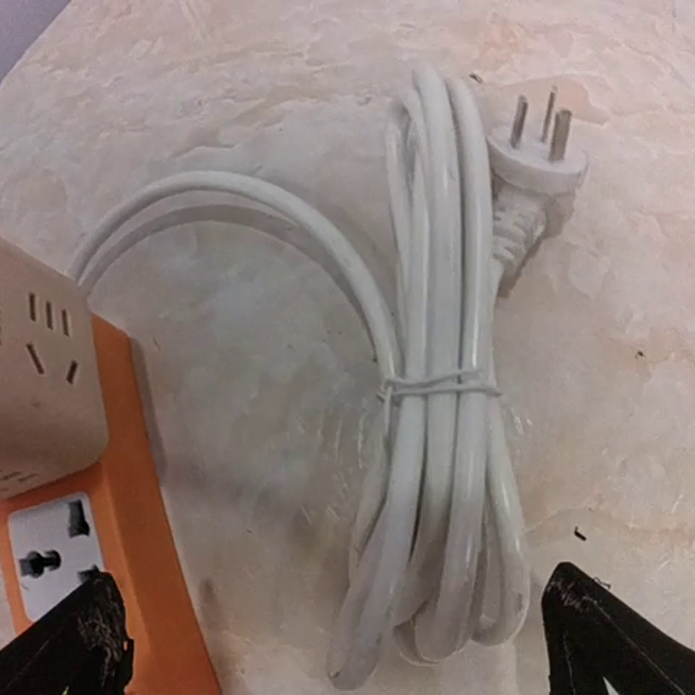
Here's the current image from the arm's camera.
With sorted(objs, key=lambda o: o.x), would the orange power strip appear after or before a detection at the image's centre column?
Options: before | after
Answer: before
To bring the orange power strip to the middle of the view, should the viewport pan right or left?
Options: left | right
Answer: left
